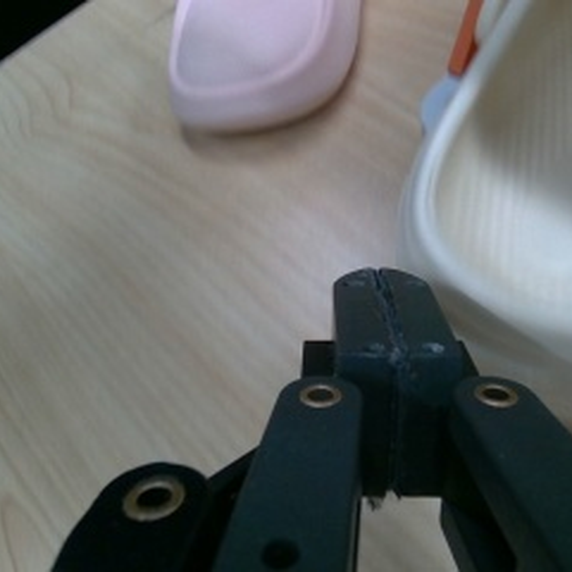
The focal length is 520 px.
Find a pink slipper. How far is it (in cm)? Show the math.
Location: (265, 48)
Endpoints: (170, 66), (351, 66)
Apparent size = 351 - 170 = 181 px
Real size ≈ 8.1 cm
Depth = focal length · real size / apparent size = 520 · 8.1 / 181 = 23.3 cm
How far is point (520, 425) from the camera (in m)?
0.066
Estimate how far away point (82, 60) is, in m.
0.305
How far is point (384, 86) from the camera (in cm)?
23.3
